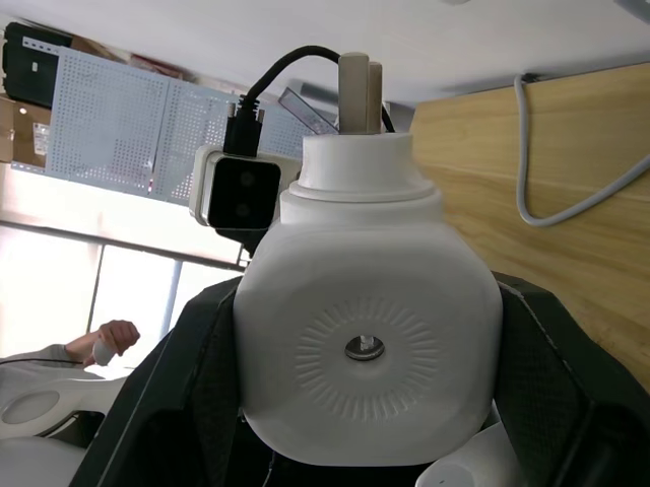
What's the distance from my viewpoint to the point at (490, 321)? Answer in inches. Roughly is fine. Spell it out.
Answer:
three inches
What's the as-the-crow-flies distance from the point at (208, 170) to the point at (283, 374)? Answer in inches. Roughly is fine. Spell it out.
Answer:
six inches
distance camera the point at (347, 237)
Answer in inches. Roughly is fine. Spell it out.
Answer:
three inches
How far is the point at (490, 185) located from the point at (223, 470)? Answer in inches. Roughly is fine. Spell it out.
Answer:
seventeen inches
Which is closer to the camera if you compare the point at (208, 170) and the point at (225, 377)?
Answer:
the point at (225, 377)
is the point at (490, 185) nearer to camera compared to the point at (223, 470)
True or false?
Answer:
false
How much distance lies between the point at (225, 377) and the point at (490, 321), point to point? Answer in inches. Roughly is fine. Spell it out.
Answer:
two inches
